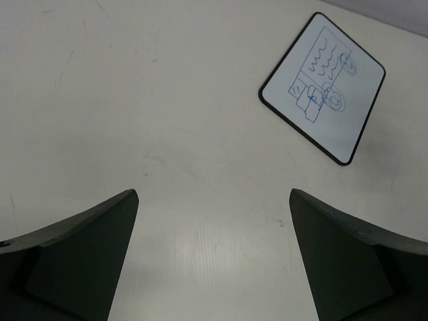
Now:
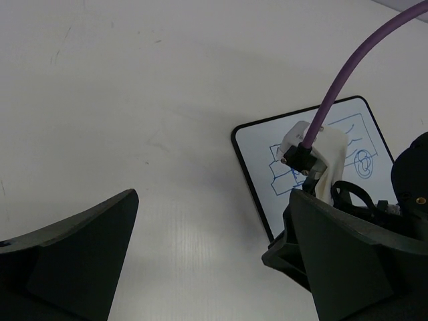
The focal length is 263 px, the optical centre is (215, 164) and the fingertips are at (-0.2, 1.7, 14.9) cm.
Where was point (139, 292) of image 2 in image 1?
[140, 298]
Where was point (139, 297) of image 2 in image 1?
[140, 302]
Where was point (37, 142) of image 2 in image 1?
[41, 157]
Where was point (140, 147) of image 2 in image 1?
[139, 160]
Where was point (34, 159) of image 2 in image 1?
[38, 172]
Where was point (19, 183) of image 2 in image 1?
[25, 195]
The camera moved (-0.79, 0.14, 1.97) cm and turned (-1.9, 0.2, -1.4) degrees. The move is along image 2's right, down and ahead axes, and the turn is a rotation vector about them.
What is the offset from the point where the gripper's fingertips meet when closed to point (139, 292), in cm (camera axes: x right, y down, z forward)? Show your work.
Match in image 1: (140, 298)
Lens distortion: small
Corrected for the turn = (140, 298) rotated by (1.9, -0.2, 1.4) degrees = (137, 285)
Shift in y = 285 - 292 = -7 px, too small to triangulate
Depth by eye ≈ 29.1 cm
Right of the camera ≈ -8.5 cm
Down from the camera ≈ 14.3 cm
From the fingertips = (right, down, depth) - fingertips = (-8.5, 14.3, 29.1) - (-0.2, 1.7, 14.9) = (-8.3, 12.6, 14.2) cm
Between the fingers? no
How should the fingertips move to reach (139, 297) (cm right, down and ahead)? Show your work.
Match in image 1: (140, 302)
Lens distortion: small
Corrected for the turn = (140, 302) rotated by (1.9, -0.2, 1.4) degrees = (137, 289)
Shift in y = 289 - 297 = -8 px, too small to triangulate
Depth by eye ≈ 29.0 cm
Right of the camera ≈ -8.5 cm
Down from the camera ≈ 14.8 cm
From the fingertips = (right, down, depth) - fingertips = (-8.5, 14.8, 29.0) - (-0.2, 1.7, 14.9) = (-8.3, 13.1, 14.1) cm
Between the fingers? no
